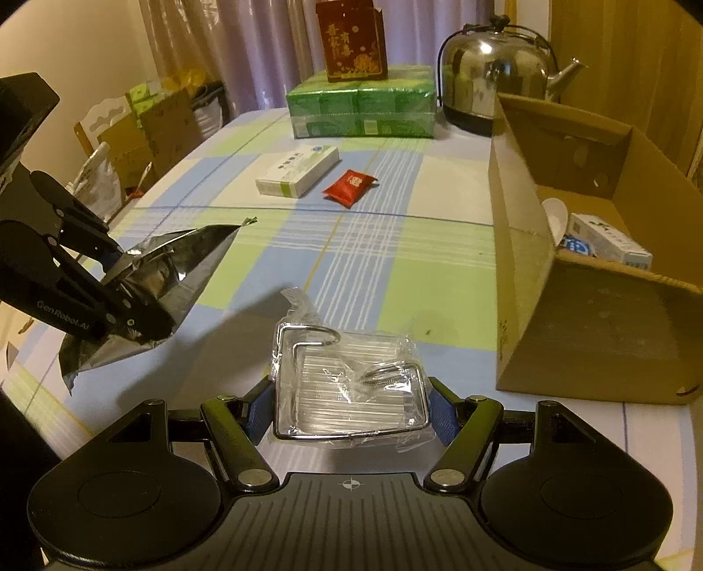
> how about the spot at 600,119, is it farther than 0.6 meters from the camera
No.
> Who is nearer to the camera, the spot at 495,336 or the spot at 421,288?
The spot at 495,336.
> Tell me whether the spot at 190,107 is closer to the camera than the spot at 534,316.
No.
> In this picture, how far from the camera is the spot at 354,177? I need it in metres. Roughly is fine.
0.38 meters.
